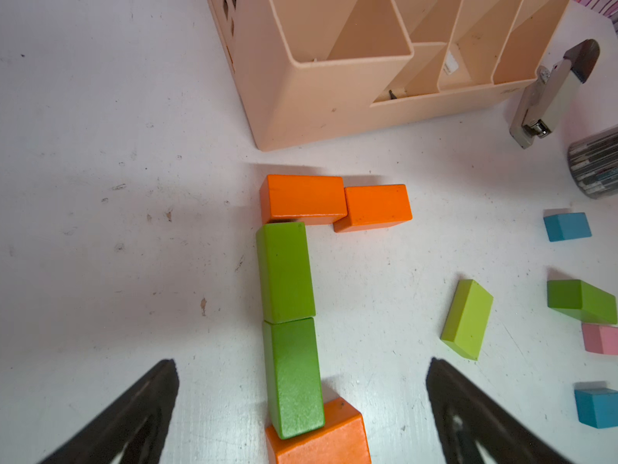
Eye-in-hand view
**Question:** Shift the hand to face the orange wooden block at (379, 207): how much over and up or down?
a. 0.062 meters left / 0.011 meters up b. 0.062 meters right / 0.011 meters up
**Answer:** b.

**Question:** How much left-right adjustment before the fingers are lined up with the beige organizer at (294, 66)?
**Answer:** 0.002 meters left.

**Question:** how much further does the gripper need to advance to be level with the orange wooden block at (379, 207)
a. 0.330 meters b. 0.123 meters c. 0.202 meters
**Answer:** b.

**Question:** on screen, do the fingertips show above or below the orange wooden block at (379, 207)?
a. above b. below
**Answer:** b.

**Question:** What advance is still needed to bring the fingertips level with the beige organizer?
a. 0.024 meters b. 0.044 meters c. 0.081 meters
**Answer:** c.

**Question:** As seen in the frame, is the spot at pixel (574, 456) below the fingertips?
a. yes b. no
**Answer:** a.

